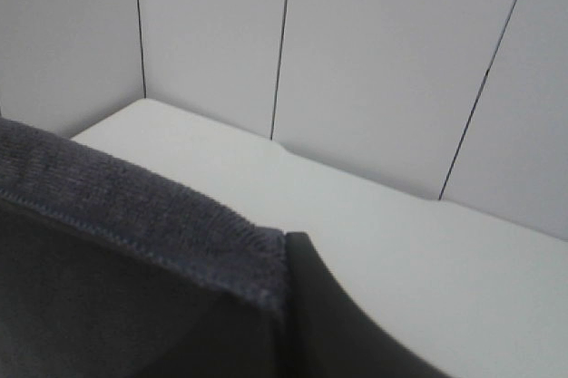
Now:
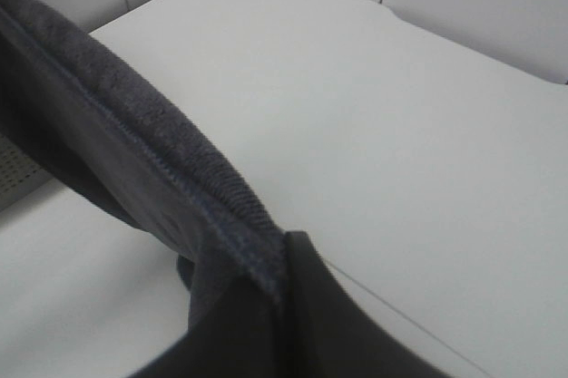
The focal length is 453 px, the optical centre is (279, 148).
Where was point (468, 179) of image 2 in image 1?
[373, 302]
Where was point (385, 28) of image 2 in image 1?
[278, 162]
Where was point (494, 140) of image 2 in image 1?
[389, 259]
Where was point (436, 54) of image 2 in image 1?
[326, 182]
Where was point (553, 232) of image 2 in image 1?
[457, 346]
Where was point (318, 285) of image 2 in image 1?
on the gripper
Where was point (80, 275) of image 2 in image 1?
out of view
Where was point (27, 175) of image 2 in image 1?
out of view
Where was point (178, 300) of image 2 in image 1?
out of view
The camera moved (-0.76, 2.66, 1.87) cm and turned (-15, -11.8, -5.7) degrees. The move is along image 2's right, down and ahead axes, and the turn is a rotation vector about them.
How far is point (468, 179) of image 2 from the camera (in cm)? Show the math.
Match in image 1: (373, 302)
Lens distortion: small
Corrected for the turn = (373, 302) rotated by (15, 11.8, 5.7) degrees = (458, 196)
Parallax in y = 196 - 179 = 17 px
Pixels from centre = 196 - 148 = 48 px
Depth = (focal length · move down - pixels from centre · move ahead) / parallax = (453 · 2.66 - 48 · 1.87) / 17 = (1204.98 - 89.76) / 17 = 1115.22 / 17 = 65.6 cm
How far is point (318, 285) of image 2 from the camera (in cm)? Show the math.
Match in image 1: it moves with the camera, so can't triangulate
Depth ≈ 8.8 cm
